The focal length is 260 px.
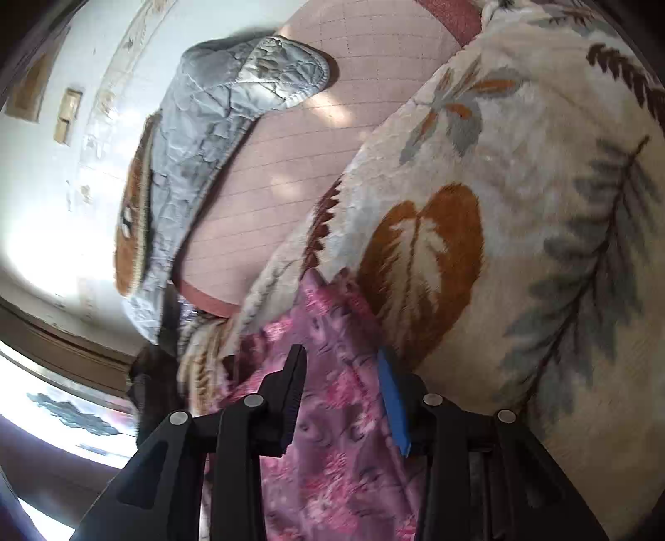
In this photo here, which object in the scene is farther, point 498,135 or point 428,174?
point 428,174

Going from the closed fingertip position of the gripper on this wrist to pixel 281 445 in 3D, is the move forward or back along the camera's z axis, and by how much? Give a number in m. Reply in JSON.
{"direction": "back", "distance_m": 0.062}

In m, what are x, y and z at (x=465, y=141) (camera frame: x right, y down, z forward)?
(0.099, -0.110, 0.157)

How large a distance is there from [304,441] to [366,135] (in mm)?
342

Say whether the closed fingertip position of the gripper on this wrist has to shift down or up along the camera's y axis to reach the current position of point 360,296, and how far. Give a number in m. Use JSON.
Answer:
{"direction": "up", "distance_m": 0.028}

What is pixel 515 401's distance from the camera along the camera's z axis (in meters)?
0.092

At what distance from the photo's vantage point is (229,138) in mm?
259

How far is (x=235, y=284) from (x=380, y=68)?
42.2cm

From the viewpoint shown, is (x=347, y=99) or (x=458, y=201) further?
(x=347, y=99)

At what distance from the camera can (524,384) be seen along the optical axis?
0.091m

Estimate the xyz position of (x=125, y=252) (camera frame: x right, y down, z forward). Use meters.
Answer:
(-0.328, -0.049, 0.294)

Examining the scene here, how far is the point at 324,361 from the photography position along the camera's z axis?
0.169 meters

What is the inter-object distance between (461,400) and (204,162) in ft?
1.140

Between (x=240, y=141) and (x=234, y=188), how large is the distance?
74 millimetres

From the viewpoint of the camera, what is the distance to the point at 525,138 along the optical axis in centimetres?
11.3

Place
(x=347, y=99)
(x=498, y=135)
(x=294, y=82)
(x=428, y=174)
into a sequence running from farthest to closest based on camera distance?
(x=347, y=99), (x=294, y=82), (x=428, y=174), (x=498, y=135)

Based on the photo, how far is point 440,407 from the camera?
7.3cm

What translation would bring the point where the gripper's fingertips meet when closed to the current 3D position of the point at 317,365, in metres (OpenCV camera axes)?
(-0.015, 0.020, 0.045)

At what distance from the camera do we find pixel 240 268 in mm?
427

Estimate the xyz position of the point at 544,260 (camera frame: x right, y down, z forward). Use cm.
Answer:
(10.4, -1.2, 9.7)

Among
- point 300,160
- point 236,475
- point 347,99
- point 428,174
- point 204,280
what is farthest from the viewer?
point 204,280

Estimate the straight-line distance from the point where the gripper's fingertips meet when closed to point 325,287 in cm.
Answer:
7.1

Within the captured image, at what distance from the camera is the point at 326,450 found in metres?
0.140

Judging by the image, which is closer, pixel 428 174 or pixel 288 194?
pixel 428 174

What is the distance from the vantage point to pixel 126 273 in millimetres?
318

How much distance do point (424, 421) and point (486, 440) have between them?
0.023 metres

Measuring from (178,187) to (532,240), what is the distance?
35.9 centimetres
